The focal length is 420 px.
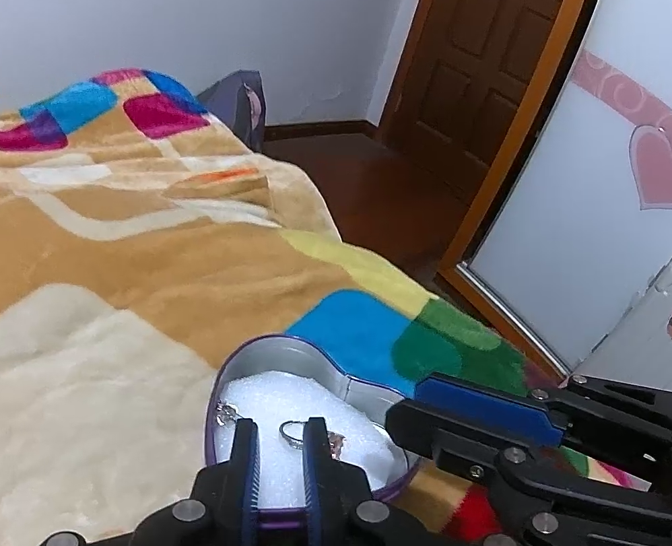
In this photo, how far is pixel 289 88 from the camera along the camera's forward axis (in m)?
1.686

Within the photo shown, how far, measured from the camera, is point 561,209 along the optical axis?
99.5 cm

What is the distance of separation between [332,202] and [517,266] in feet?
2.351

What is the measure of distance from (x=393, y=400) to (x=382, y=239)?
129.3cm

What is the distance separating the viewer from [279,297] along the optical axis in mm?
262

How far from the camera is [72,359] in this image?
0.189 m

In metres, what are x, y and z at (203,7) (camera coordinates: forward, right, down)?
(1.165, -0.411, -0.935)

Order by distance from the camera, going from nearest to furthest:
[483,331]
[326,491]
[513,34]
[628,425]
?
[326,491]
[628,425]
[483,331]
[513,34]

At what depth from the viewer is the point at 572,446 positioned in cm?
12.9

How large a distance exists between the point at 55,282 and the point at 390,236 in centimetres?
133.2

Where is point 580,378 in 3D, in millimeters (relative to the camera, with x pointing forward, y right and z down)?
(149, 105, 40)

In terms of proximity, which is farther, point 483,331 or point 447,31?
point 447,31

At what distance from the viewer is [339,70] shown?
5.905 ft

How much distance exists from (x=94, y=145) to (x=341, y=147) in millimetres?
1581

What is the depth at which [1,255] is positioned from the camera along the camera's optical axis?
201 millimetres

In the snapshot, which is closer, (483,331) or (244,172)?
(483,331)

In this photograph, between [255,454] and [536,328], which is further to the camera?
[536,328]

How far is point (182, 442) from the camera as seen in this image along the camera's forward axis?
0.573 ft

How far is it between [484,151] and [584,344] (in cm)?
100.7

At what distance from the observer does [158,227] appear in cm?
28.5

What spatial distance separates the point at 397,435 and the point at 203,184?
1.200 feet

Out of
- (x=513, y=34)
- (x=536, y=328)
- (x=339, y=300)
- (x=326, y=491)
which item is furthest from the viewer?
(x=513, y=34)

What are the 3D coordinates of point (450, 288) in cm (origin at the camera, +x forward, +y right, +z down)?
(131.2, 37.3, 4.3)
